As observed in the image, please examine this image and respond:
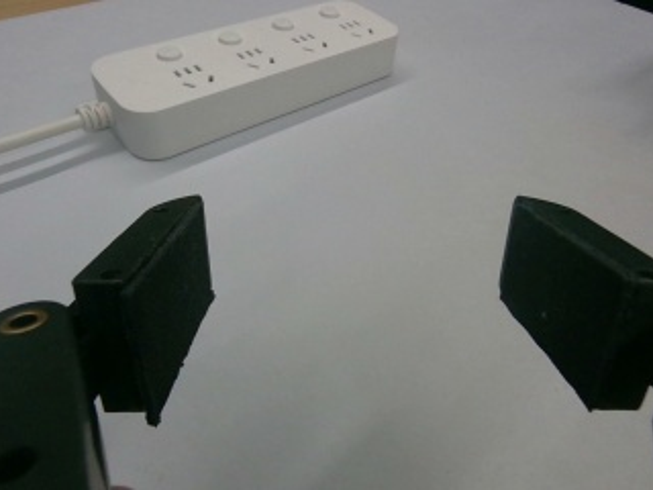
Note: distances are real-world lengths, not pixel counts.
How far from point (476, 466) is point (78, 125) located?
0.823 ft

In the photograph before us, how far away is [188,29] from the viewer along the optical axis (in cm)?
35.6

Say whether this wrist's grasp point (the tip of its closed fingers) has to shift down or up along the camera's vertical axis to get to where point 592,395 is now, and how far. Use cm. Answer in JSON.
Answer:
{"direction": "down", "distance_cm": 3.2}

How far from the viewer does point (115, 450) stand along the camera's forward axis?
0.491 feet

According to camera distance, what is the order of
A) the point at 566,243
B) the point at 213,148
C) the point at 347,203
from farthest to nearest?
the point at 213,148 → the point at 347,203 → the point at 566,243

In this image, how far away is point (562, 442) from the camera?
0.535 feet

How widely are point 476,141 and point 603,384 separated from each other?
23.2 cm

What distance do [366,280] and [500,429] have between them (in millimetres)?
82

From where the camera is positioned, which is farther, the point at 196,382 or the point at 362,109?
the point at 362,109

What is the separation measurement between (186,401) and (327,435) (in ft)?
0.17

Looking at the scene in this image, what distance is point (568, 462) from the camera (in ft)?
0.52

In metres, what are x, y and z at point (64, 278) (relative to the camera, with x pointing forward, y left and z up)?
(0.193, 0.115, -0.015)

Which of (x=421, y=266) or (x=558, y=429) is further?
(x=421, y=266)

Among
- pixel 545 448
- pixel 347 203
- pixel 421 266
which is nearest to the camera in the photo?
pixel 545 448

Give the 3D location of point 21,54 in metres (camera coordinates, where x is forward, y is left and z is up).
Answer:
(0.311, 0.215, 0.135)

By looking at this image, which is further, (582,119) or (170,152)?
(582,119)

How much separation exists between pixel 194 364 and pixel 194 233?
0.09 m

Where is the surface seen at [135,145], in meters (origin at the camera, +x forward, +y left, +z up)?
(0.244, 0.105, 0.055)

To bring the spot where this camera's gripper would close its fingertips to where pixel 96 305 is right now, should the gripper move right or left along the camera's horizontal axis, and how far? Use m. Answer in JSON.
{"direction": "left", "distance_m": 0.042}

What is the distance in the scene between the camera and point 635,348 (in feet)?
0.25

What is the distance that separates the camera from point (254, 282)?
20.1cm

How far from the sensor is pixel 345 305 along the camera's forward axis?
19.6cm

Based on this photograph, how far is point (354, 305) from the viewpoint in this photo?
0.20 metres

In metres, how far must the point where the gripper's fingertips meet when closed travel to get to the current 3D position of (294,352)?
0.09

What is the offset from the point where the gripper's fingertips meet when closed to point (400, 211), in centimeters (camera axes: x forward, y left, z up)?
(13.1, -3.5, 1.4)

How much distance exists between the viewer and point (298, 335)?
18.4 centimetres

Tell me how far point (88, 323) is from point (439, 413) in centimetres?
13.4
